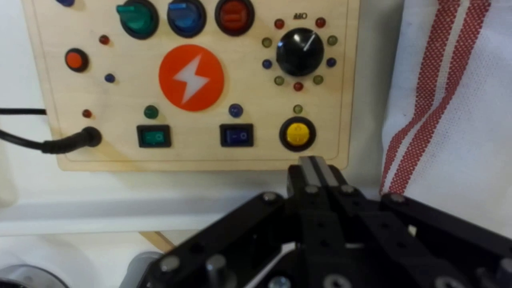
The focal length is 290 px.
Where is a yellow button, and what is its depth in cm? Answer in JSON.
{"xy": [298, 134], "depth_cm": 18.1}
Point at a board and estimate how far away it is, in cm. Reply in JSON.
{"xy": [192, 124], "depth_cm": 18.6}
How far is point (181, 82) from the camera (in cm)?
17.7
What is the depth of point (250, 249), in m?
0.110
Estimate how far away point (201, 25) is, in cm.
16.6
